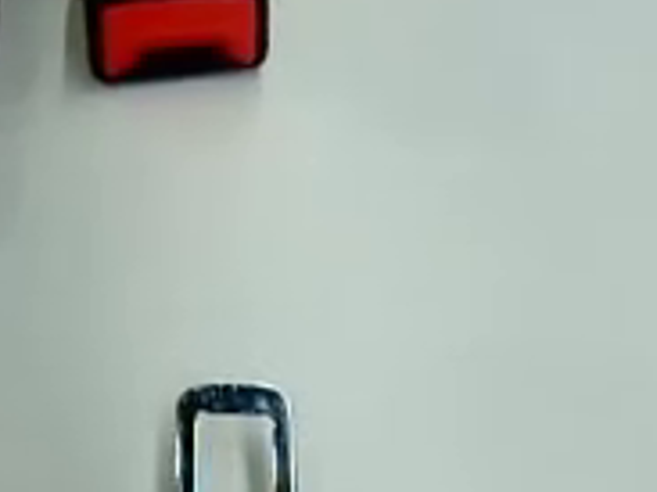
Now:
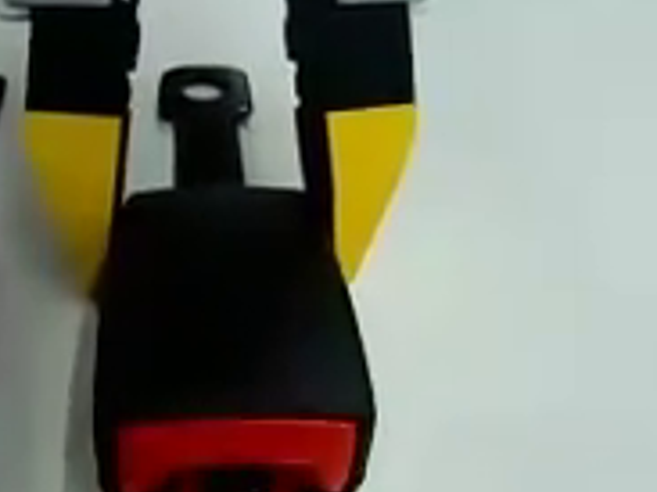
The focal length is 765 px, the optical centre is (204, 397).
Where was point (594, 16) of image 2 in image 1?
out of view
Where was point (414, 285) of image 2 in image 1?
out of view
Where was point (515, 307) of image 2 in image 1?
out of view
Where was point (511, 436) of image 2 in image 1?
[388, 46]
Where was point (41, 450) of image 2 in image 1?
[43, 65]
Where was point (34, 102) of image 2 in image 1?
out of view
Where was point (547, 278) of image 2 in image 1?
out of view
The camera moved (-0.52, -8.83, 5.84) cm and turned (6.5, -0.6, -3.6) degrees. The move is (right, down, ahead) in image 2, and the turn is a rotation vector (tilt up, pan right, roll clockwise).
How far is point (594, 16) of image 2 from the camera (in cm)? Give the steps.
In image 1: out of view, so can't triangulate
Estimated depth ≈ 29.0 cm
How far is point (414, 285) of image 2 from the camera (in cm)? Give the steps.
In image 1: out of view, so can't triangulate
Estimated depth ≈ 18.9 cm
